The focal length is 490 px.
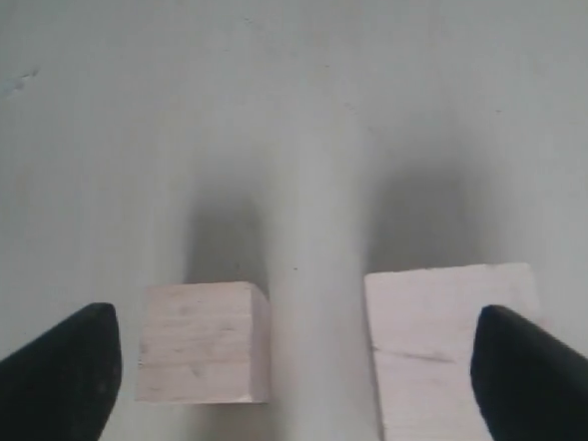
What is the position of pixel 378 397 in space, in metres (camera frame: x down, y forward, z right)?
(0.082, 0.232, 0.039)

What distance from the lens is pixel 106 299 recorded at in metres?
0.345

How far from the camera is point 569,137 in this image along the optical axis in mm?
346

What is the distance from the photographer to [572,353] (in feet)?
0.311

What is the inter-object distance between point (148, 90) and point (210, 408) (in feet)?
0.832

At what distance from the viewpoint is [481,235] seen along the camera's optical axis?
328mm

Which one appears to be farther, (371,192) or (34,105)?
(34,105)

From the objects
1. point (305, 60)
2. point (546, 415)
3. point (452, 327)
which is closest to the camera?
point (546, 415)

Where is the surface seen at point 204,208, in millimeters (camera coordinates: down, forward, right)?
(-9, 361, -66)

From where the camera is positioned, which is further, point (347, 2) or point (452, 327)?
point (347, 2)

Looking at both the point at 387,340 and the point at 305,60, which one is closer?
the point at 387,340

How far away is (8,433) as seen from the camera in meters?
0.077

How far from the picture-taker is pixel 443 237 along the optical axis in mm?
331

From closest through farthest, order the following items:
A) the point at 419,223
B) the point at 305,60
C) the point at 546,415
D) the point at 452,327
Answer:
the point at 546,415 < the point at 452,327 < the point at 419,223 < the point at 305,60

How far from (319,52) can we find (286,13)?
0.053 meters

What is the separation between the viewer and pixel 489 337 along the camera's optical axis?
11.2 cm

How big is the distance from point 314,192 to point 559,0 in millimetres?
254

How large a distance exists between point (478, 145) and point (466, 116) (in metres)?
0.025

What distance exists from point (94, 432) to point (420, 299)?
16.9 cm

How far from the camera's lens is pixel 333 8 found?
1.360 feet

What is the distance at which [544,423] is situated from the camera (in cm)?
9.2

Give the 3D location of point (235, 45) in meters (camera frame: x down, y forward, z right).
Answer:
(-0.148, 0.413, -0.050)

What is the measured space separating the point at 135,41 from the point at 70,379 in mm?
393
